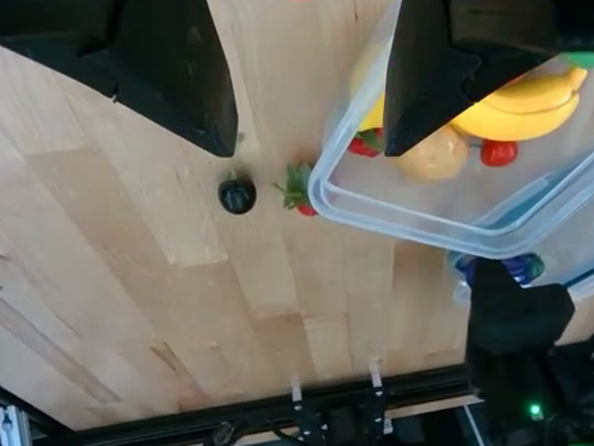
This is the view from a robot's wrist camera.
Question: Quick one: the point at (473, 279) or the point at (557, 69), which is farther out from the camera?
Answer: point at (473, 279)

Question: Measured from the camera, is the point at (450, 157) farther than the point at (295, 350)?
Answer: no

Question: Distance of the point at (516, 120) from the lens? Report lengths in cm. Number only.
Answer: 25.0

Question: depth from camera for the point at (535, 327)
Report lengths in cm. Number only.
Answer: 27.9

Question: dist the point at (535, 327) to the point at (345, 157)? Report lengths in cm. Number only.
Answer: 17.0

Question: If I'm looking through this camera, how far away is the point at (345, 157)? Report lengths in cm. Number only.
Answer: 30.2

